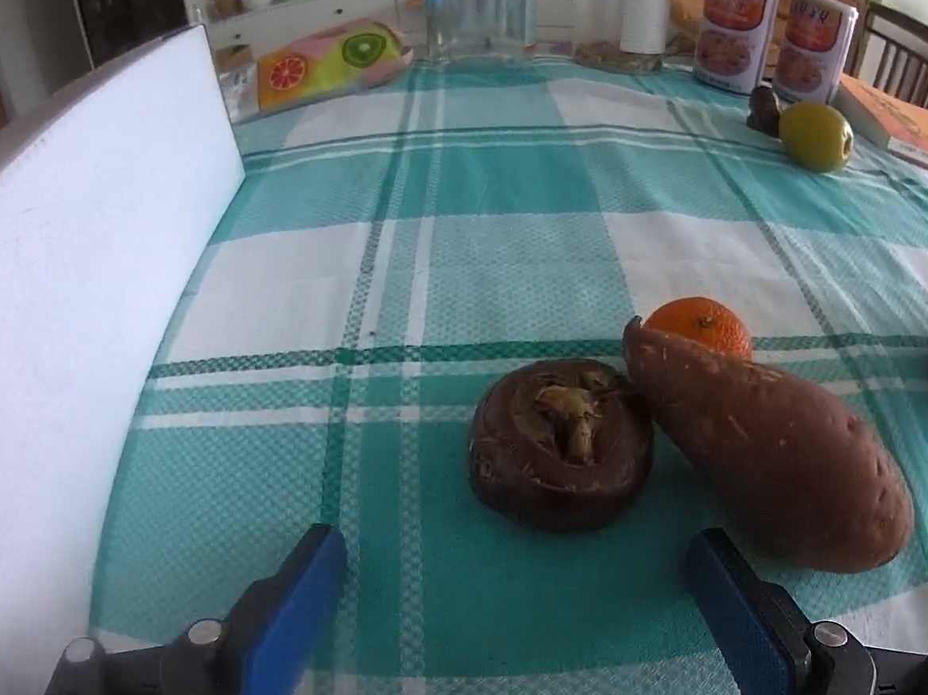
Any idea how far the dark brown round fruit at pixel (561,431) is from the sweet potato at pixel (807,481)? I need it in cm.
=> Straight line: 5.8cm.
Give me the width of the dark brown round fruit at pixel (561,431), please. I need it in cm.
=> roughly 4.3cm
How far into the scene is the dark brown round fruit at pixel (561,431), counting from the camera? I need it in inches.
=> It's roughly 4.2in from the lens.
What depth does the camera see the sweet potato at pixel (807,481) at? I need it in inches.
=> That's 3.7in.
